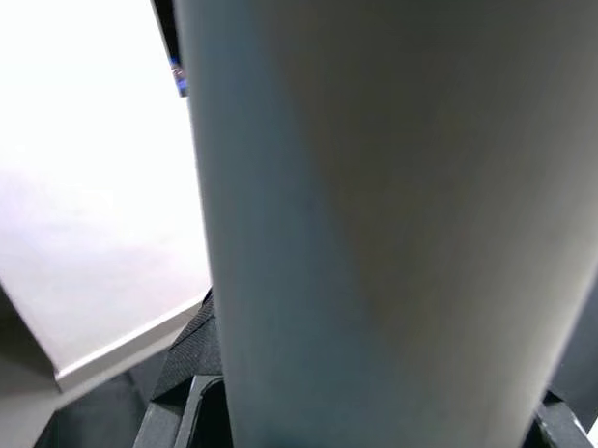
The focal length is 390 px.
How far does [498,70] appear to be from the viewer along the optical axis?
0.04 m

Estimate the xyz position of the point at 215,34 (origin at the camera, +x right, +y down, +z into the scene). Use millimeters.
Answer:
(-9, -21, 44)

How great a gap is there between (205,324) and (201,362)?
0.01 metres

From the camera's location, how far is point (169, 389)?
0.223 ft

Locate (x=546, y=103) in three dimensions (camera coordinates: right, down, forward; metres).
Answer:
(0.026, -0.013, 0.041)

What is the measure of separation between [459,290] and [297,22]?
0.119 ft

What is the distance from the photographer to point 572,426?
63 millimetres

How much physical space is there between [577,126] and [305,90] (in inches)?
1.18

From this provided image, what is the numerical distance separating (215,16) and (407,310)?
1.64 inches

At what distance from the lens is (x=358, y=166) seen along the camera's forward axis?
44 mm

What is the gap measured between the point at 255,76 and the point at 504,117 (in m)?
0.03

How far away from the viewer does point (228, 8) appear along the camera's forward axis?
42 millimetres

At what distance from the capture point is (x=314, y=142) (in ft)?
0.14

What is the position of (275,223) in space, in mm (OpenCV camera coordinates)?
(-3, 0, 49)

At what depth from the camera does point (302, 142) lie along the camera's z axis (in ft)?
0.14

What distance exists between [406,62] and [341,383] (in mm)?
43

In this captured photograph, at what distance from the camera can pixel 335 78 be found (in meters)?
0.04

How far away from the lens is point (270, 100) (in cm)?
4.4
